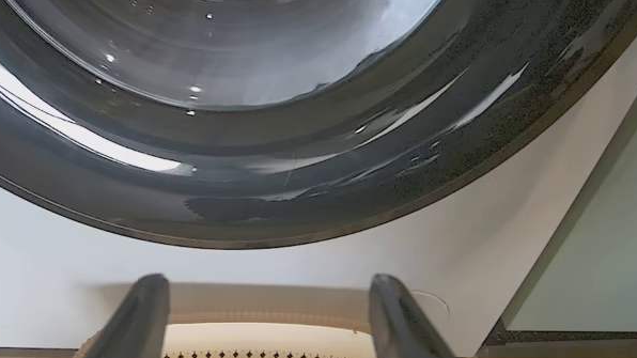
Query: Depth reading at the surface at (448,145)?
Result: Roughly 34.7 centimetres.
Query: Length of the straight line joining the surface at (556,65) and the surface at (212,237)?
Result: Roughly 24.6 centimetres.
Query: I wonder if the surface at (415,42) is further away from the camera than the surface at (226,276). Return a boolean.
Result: False
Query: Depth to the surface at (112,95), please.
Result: Roughly 34.5 centimetres.
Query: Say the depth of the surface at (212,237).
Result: Roughly 37.8 centimetres.
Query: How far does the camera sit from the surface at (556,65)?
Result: Roughly 31.4 centimetres.
